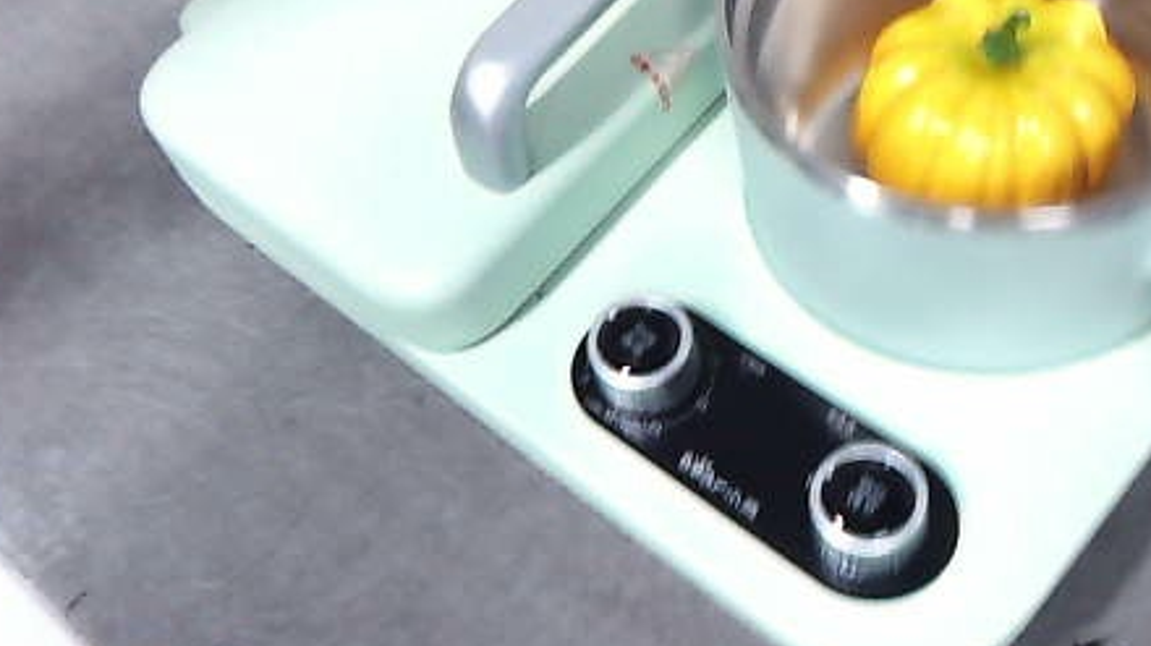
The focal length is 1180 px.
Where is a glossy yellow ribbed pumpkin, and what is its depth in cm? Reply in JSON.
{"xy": [1000, 92], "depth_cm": 33.6}
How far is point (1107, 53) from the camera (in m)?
0.334
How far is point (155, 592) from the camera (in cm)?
43.1
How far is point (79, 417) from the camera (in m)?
0.469
